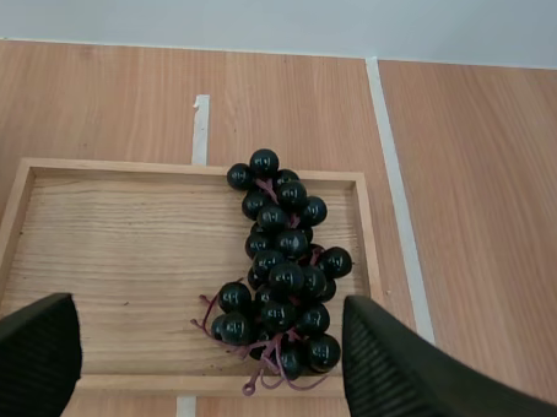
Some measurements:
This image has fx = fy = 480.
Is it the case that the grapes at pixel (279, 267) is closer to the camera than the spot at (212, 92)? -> yep
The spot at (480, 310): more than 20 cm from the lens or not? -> yep
